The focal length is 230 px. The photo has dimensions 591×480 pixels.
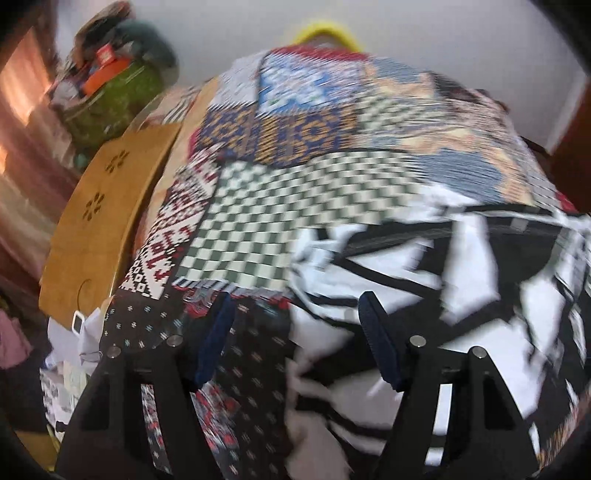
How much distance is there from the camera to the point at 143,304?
0.185m

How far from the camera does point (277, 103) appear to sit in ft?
1.188

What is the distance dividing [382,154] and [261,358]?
10.82 inches

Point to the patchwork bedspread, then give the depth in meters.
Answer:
(296,155), 0.331 meters

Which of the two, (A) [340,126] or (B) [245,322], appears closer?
(B) [245,322]

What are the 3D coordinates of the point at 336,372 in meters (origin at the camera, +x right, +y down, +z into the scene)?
(0.029, 0.094, 0.137)

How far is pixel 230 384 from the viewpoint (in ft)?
0.502

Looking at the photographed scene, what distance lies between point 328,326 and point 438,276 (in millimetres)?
93

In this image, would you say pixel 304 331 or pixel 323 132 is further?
pixel 323 132

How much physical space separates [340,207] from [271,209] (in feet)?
0.296

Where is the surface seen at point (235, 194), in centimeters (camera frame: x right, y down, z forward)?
(-8.4, -6.2, 30.2)

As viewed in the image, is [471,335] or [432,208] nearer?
[471,335]

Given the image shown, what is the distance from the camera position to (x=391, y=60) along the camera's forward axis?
1.309 ft

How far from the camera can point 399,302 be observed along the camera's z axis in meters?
0.145

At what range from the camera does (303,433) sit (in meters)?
0.122

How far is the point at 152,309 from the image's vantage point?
182 mm

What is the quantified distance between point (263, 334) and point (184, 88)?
831 millimetres

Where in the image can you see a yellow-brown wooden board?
(100, 222)

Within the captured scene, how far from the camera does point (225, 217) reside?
0.910ft
